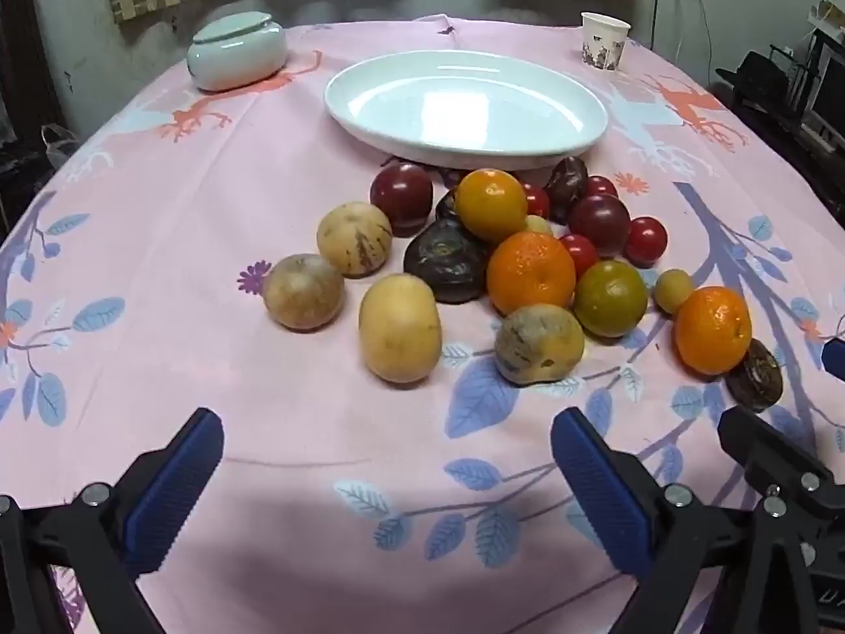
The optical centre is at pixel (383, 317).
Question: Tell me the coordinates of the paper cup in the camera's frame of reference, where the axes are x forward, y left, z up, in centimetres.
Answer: (39.7, -29.6, 35.0)

